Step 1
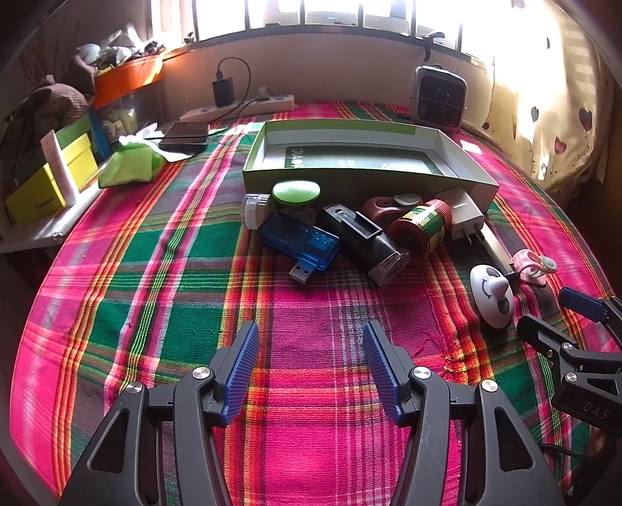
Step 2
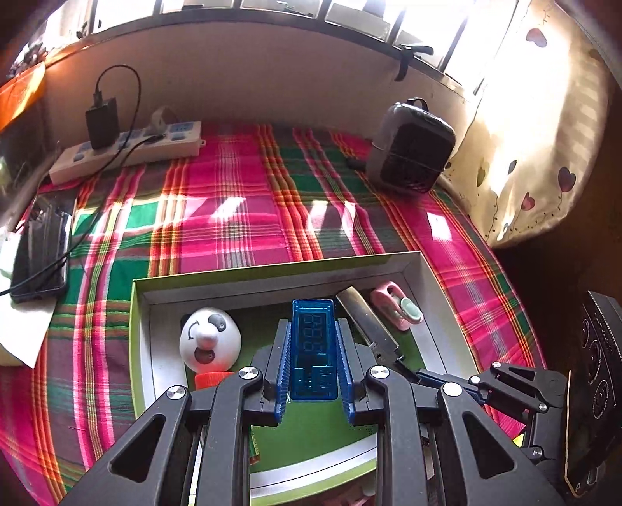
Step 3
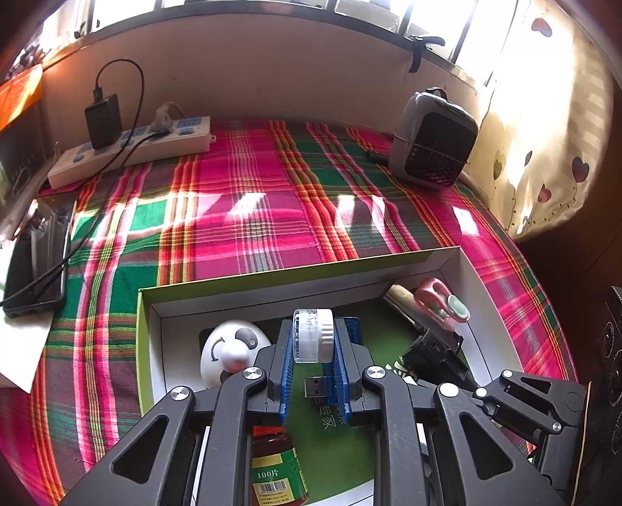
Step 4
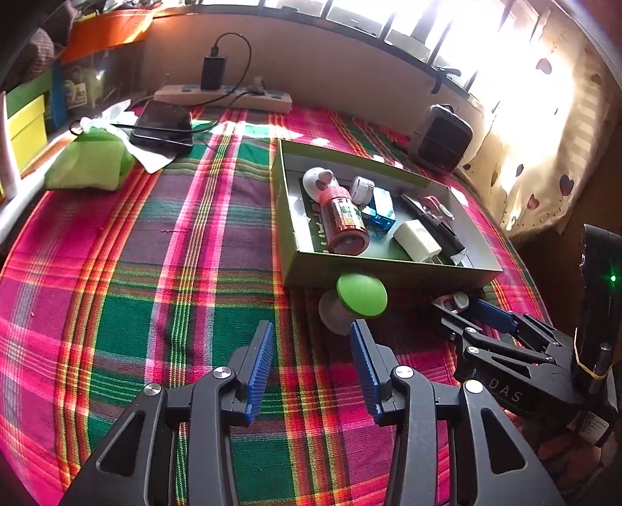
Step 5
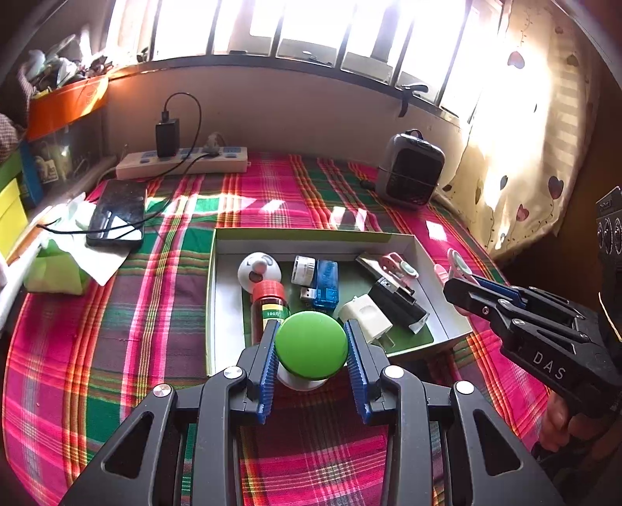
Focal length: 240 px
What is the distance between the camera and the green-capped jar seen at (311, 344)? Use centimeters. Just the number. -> 10.0
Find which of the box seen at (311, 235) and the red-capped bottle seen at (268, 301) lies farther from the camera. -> box
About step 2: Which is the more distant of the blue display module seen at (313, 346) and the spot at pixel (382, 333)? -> spot at pixel (382, 333)
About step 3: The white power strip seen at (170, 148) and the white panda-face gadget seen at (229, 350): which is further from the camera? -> white power strip
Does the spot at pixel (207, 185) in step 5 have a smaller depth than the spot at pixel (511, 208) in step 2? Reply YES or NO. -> YES
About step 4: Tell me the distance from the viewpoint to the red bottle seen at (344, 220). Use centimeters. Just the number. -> 16.4
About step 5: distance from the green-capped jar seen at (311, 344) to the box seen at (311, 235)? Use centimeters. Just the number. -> 16.6
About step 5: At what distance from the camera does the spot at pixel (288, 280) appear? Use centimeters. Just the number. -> 23.9
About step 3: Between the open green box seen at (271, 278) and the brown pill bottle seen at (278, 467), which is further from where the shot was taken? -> open green box
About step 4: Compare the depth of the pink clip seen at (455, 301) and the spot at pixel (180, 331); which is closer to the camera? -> spot at pixel (180, 331)
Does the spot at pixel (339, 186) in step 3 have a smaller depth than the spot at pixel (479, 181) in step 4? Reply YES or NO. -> YES
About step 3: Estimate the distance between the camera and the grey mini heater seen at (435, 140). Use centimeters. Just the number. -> 24.7
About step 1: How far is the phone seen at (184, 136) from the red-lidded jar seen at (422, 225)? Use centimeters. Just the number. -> 34.9
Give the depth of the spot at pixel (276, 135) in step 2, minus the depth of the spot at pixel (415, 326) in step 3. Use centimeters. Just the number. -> 20.2
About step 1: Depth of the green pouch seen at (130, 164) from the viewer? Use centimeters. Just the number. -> 22.2
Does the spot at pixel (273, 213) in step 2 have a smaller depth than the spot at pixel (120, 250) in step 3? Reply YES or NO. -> NO
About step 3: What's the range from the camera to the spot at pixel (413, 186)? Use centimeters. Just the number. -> 30.7
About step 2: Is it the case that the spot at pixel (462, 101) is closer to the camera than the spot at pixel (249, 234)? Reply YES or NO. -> NO
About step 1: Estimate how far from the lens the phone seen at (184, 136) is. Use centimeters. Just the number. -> 29.1
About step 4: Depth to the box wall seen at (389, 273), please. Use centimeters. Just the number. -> 15.8
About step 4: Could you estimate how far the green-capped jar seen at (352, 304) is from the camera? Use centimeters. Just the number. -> 12.6
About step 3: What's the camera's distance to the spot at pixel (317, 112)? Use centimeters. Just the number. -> 36.7
